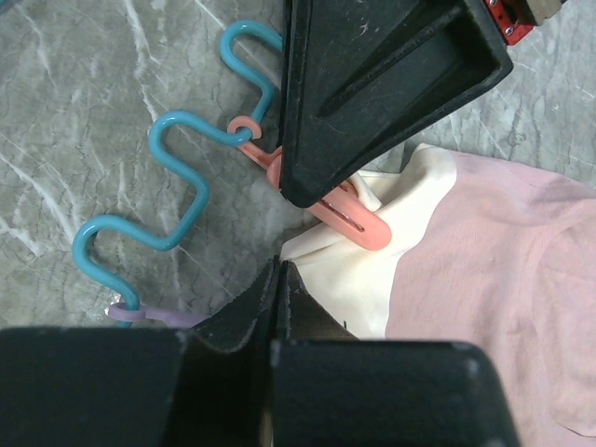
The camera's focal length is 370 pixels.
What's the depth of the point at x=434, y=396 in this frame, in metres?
Estimated at 0.030 m.
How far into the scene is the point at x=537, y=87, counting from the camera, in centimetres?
The point at x=537, y=87 sits about 20.8 cm away.
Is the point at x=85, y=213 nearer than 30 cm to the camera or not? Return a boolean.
true
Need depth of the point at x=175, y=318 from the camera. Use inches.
The camera is 5.7 in from the point at x=175, y=318.
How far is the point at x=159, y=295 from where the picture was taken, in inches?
It's about 5.6 in away.
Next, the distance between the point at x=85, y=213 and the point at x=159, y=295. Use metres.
Just about 0.042 m.
